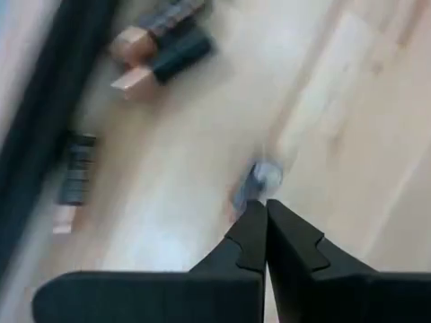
please estimate depth for the silvery battery at (257, 180)
(Unit: inches) Reply in plain English.
It's about 6.3 inches away.
Checking: how far is point (76, 43) from my camera right now in inches? Reply in plain English.
That's 5.0 inches.
how far away is point (37, 134) from the camera in this shot
(Unit: inches) Reply in plain English.
5.2 inches or so.
